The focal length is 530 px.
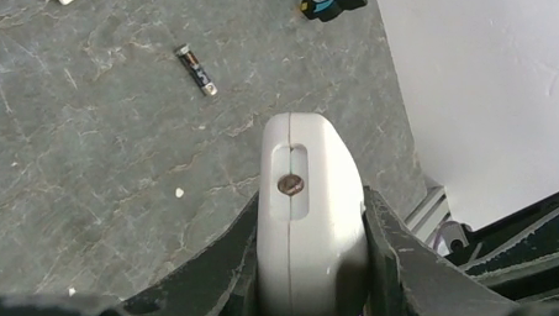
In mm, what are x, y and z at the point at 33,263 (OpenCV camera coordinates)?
(-123, 53, 282)

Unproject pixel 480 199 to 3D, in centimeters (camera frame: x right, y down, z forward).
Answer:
(30.9, 6.4, 79.5)

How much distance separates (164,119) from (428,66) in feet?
1.715

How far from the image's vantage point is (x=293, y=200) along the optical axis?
10.1 centimetres

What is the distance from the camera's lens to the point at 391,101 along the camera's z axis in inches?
28.18

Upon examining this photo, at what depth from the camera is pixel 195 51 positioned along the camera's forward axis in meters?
0.405

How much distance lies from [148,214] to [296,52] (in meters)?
0.250

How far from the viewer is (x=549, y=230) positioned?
17.7cm

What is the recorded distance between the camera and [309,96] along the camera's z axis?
21.04 inches

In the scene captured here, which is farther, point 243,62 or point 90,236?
point 243,62

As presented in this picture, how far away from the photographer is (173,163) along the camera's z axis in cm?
37.0

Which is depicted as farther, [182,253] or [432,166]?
[432,166]

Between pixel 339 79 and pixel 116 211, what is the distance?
13.36 inches

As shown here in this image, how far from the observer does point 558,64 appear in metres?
0.690

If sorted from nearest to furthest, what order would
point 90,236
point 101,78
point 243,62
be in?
point 90,236 → point 101,78 → point 243,62

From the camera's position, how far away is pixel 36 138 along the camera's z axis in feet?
0.959

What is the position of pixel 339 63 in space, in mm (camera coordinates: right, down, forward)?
(70, -109, 605)

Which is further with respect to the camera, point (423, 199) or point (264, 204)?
point (423, 199)

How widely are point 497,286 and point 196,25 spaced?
1.027 feet

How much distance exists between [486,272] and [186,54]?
0.913ft

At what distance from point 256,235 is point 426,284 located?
39mm

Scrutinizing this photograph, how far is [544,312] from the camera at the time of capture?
0.112ft

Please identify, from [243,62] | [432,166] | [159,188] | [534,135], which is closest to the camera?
[159,188]
